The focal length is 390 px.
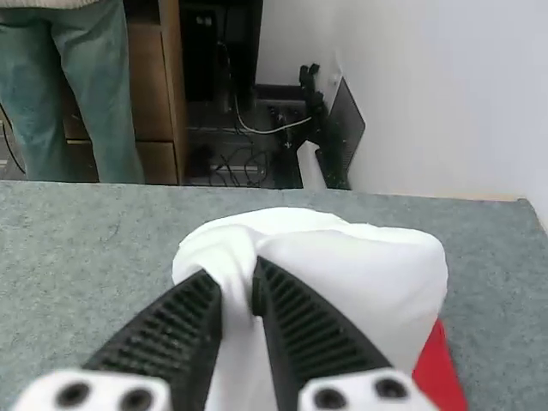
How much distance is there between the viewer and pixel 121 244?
0.46 m

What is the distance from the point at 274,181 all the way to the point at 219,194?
0.94 metres

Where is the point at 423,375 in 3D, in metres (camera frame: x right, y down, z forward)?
(0.142, 0.162, 0.377)

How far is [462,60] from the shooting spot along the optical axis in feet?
2.34

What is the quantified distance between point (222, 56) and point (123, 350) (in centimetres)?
166.6

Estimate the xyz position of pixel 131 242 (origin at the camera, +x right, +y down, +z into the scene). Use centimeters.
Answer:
(-16.8, 4.3, 45.9)

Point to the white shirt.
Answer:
(344, 275)

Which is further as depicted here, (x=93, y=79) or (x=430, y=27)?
(x=93, y=79)

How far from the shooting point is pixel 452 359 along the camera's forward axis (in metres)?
0.41

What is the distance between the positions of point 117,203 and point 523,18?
24.74 inches

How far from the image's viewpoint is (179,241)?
46.5 cm

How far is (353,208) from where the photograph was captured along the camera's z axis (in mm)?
518

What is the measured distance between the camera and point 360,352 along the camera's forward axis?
3.44 inches

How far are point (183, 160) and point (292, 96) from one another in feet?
2.06

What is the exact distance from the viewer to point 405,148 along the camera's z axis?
36.57 inches

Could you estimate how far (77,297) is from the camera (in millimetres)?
413

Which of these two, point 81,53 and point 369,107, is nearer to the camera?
point 81,53

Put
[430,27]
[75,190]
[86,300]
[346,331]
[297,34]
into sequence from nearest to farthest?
[346,331]
[86,300]
[75,190]
[430,27]
[297,34]
